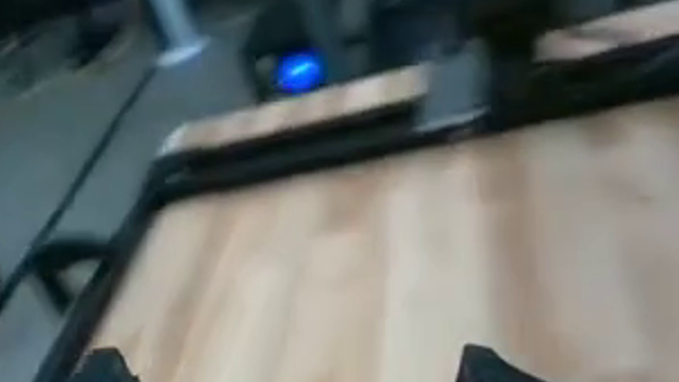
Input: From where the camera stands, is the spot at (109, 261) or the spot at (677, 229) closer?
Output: the spot at (677, 229)
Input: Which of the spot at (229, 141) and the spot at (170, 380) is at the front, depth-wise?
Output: the spot at (170, 380)
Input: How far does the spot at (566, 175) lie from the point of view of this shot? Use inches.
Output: approx. 24.0in
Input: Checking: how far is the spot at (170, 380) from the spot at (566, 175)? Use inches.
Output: approx. 13.6in
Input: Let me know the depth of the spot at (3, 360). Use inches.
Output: approx. 83.3in
